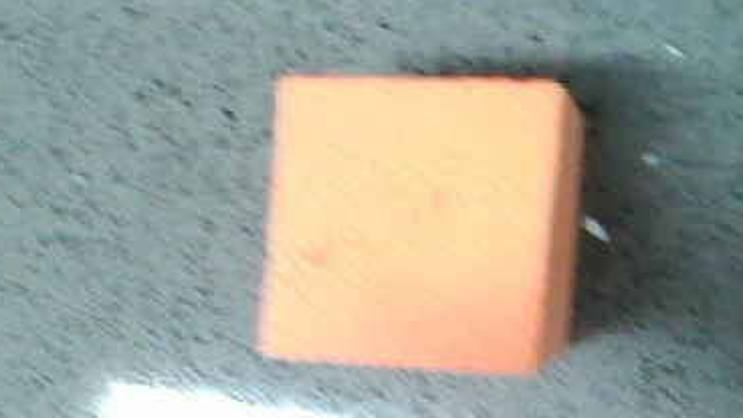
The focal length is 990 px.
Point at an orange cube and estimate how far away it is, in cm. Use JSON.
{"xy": [418, 221], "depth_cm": 20.1}
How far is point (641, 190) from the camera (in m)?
0.25
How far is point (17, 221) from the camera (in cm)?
28.9
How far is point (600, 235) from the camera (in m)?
0.26
